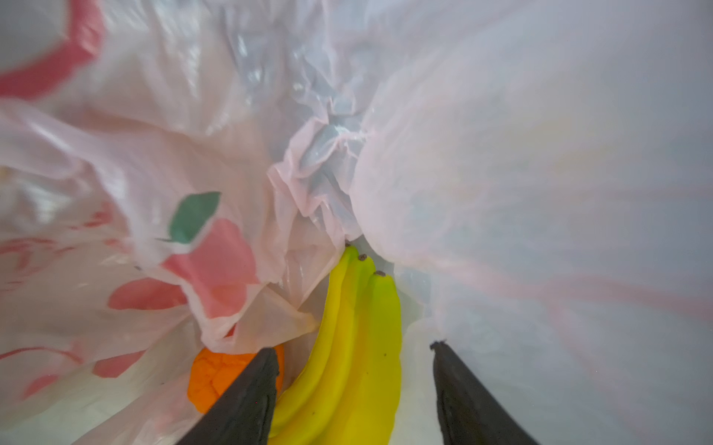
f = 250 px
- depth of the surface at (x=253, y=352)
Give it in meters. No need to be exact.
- 0.17 m.
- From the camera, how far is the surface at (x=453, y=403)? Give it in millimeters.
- 76 mm.
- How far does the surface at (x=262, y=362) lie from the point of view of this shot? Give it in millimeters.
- 83 mm.
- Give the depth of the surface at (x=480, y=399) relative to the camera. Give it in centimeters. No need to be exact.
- 7 cm.
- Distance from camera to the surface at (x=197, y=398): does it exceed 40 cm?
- Nope.
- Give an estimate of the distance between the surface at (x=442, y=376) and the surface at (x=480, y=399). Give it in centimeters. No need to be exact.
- 2 cm.
